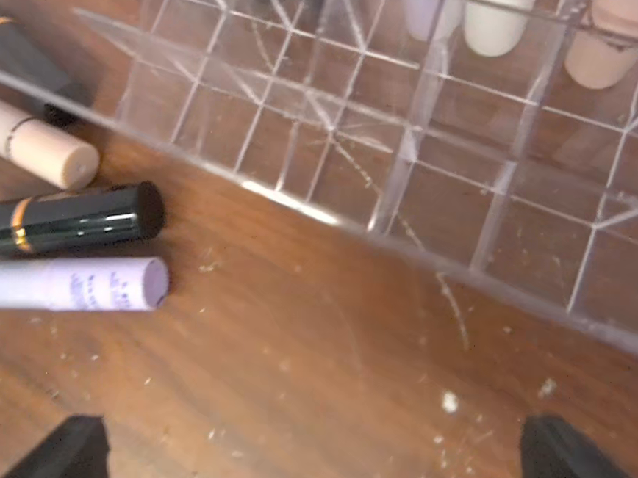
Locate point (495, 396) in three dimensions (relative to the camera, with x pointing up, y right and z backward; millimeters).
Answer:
(-43, 53, -162)

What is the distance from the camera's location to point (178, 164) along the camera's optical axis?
19.1 centimetres

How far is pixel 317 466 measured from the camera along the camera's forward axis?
0.562 ft

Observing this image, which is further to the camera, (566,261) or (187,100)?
(187,100)

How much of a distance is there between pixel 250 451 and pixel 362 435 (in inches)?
1.51

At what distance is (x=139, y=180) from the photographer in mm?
194

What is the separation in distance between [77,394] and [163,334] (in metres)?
0.040

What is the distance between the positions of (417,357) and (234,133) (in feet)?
0.316

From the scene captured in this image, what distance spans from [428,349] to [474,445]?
2.8cm

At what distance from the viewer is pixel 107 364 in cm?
18.9

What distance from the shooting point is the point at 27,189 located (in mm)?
205

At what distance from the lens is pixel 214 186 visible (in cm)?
18.7

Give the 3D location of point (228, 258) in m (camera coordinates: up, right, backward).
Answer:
(-0.006, -0.034, -0.184)

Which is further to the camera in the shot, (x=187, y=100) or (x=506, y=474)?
(x=187, y=100)

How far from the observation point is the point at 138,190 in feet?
0.566

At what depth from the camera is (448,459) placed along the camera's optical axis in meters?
0.163

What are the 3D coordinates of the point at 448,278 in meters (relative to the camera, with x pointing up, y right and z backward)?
(-0.011, 0.042, -0.167)

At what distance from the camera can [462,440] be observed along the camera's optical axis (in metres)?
0.163

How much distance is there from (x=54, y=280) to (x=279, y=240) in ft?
0.269

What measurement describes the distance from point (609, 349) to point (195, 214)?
141 millimetres
